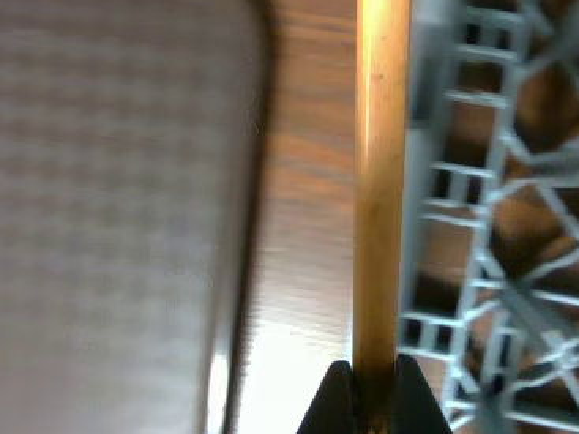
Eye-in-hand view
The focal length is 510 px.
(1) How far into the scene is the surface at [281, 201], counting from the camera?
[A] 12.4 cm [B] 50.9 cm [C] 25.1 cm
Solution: [C]
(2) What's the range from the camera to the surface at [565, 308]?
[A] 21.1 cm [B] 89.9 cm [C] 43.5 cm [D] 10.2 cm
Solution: [A]
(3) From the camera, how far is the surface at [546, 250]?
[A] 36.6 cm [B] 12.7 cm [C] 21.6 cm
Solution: [C]
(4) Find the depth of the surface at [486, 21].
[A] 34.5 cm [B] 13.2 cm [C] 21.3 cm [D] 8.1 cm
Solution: [C]
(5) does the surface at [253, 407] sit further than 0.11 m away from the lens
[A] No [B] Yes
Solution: [B]
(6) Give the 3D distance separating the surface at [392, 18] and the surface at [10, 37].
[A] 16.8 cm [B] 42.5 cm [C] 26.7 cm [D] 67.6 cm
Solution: [C]
